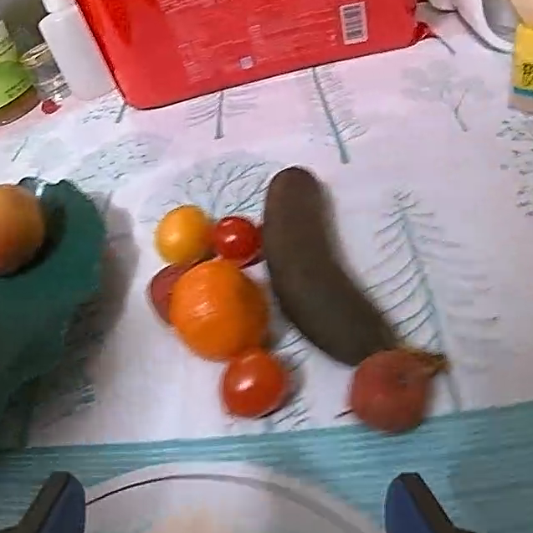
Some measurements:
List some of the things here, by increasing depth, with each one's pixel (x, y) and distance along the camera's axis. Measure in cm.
1. red tomato: [254, 384]; 20.7 cm
2. orange fruit: [220, 314]; 21.3 cm
3. dark brown eggplant: [311, 286]; 22.0 cm
4. red tomato: [236, 239]; 26.4 cm
5. orange fruit: [183, 235]; 27.1 cm

